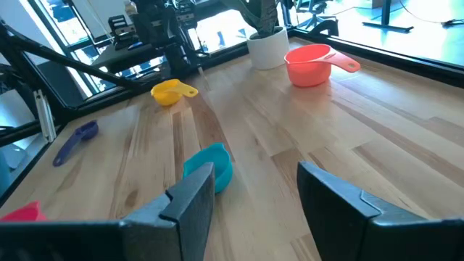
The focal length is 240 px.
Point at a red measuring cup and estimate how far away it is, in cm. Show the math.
Position in the image: (307, 76)
Edge pixels: (288, 72), (343, 54)
Apparent size = √((343 − 288)² + (72 − 54)²) = 58 px
Actual size ≈ 9.7 cm
Depth = focal length × actual size / apparent size = 240 × 9.7 / 58 = 40.1 cm
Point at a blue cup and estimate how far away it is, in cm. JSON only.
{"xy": [214, 154], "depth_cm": 30.3}
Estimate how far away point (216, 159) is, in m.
0.297
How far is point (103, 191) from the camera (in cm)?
35.8
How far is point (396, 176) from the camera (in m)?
0.236
